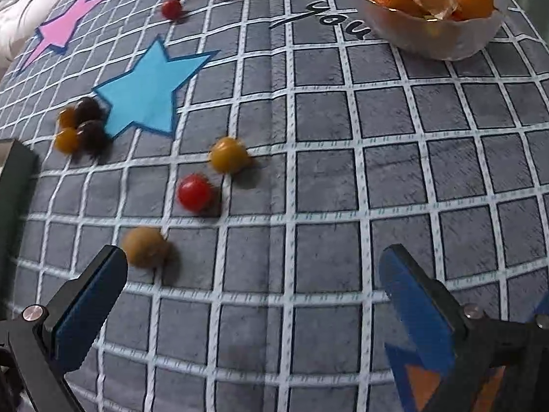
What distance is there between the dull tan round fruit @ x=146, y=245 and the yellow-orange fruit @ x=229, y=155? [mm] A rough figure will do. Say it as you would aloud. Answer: Sixty-nine millimetres.
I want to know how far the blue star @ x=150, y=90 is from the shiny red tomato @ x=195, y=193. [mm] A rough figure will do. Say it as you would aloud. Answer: One hundred twenty millimetres.
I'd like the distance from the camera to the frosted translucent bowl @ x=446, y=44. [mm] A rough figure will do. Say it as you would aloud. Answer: One hundred fifty millimetres.
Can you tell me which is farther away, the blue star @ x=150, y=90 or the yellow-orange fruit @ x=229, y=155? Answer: The blue star.
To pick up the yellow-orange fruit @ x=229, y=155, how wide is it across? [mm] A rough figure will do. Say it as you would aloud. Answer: Twenty-one millimetres.
